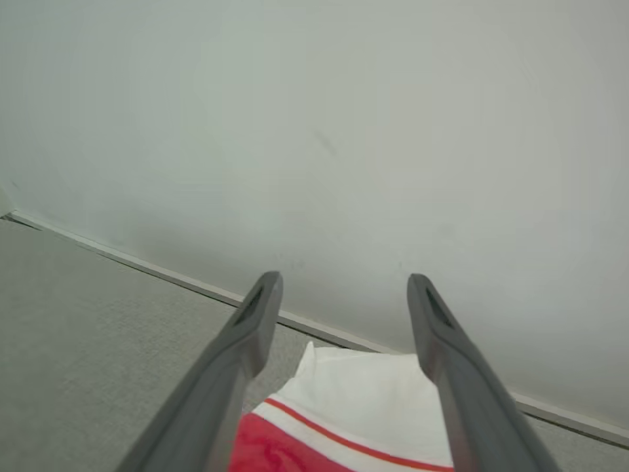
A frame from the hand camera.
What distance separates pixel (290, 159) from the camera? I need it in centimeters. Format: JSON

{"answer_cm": 39.9}

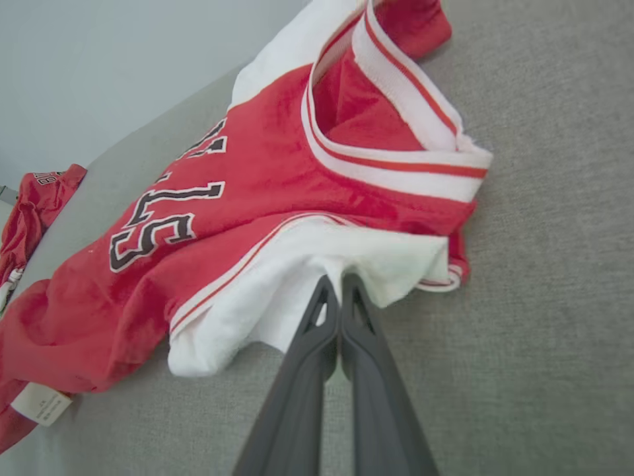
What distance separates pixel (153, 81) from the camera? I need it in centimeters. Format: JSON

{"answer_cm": 72.6}

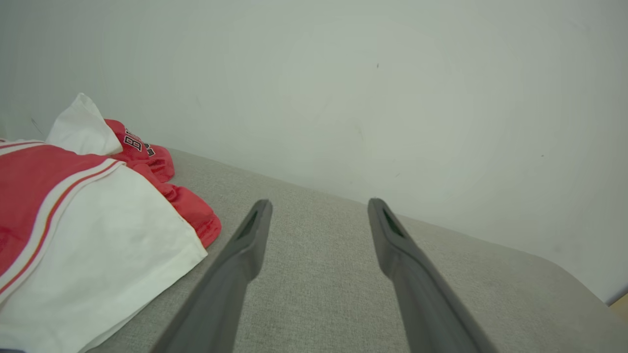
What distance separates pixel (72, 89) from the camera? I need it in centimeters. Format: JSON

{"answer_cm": 59.4}

